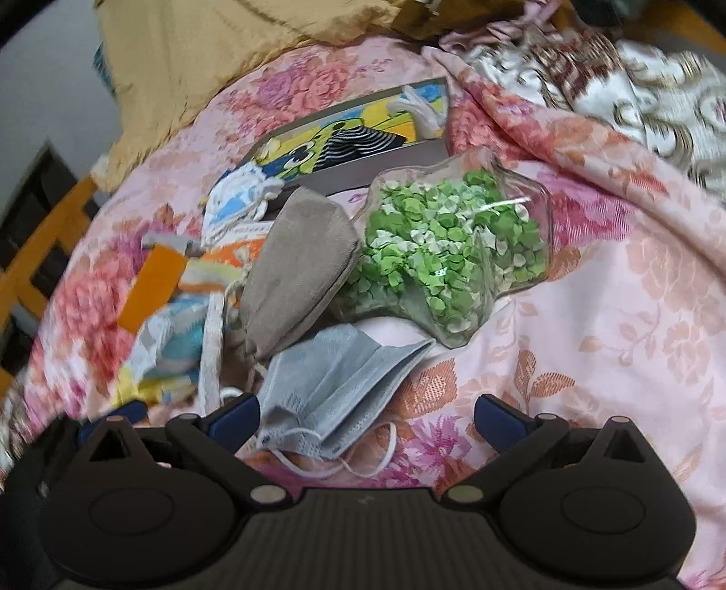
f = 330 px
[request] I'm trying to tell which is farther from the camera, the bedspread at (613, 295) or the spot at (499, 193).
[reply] the spot at (499, 193)
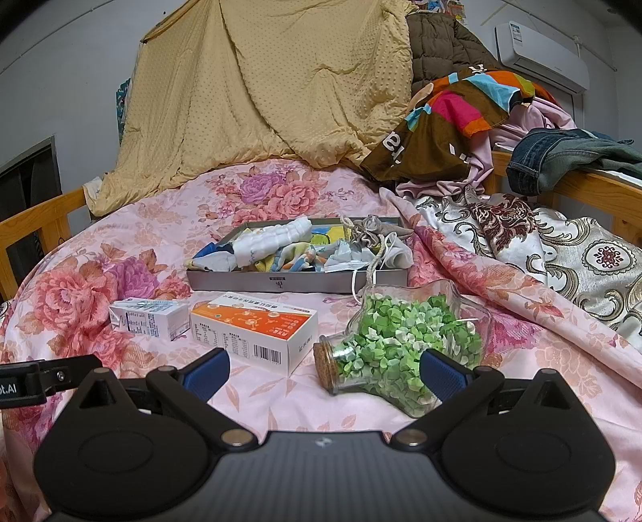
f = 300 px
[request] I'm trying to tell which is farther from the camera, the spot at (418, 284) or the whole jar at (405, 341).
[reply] the spot at (418, 284)
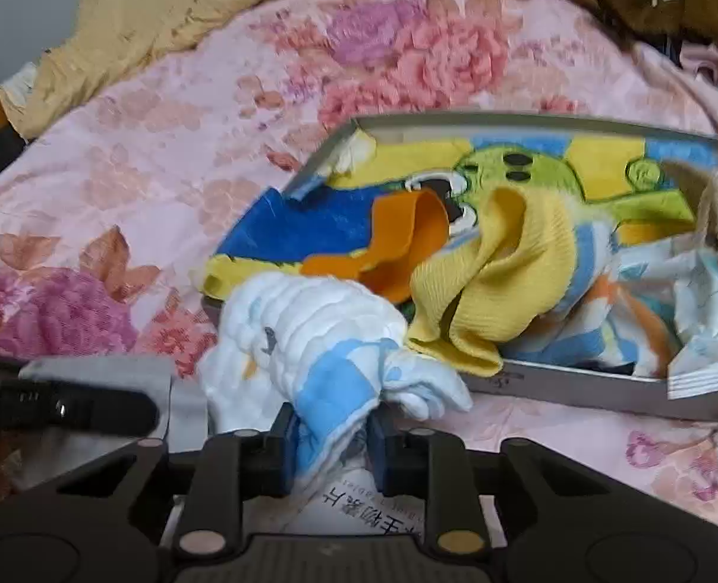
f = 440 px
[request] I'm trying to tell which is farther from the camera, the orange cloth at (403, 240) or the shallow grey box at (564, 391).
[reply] the orange cloth
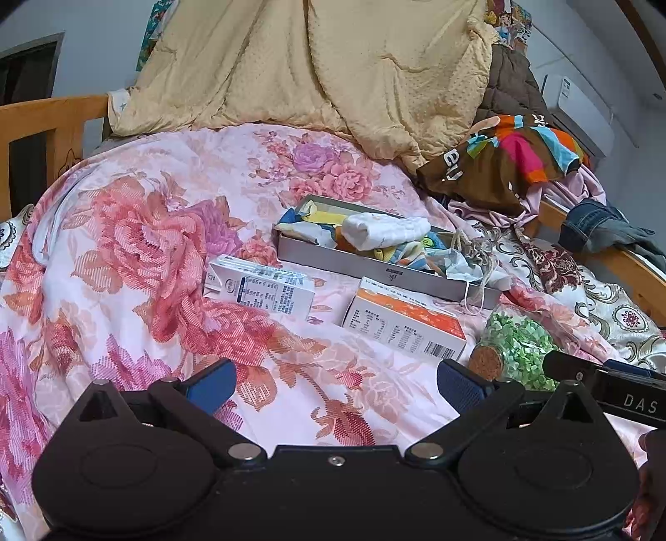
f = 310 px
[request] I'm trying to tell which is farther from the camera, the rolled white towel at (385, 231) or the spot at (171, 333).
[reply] the rolled white towel at (385, 231)
